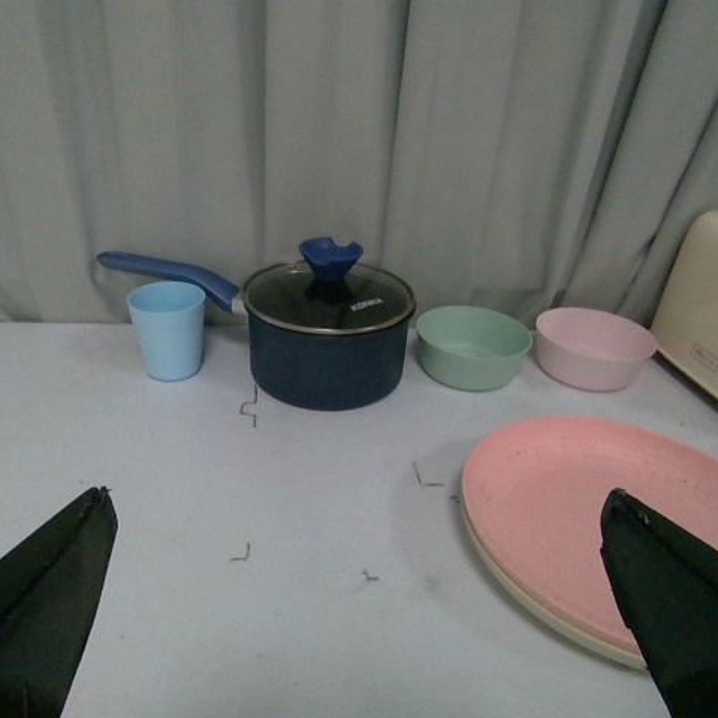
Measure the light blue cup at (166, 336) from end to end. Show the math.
Real size: about 10.2 cm
Endpoints: (166, 281), (166, 380)
Apparent size = 380 - 281 = 99 px
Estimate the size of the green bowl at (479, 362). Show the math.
Real size: about 11.4 cm
Endpoints: (418, 349), (528, 349)
Apparent size = 528 - 418 = 110 px
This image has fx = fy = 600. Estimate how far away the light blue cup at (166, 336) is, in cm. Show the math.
Depth = focal length * real size / apparent size = 600 * 10.2 / 99 = 61.8 cm
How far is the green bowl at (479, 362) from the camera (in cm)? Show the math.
Depth = focal length * real size / apparent size = 600 * 11.4 / 110 = 62.2 cm
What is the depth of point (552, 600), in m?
0.342
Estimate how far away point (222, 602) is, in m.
0.384
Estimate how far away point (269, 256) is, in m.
0.642
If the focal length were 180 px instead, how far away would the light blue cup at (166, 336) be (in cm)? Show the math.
Depth = focal length * real size / apparent size = 180 * 10.2 / 99 = 18.5 cm
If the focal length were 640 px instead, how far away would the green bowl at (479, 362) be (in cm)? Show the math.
Depth = focal length * real size / apparent size = 640 * 11.4 / 110 = 66.3 cm
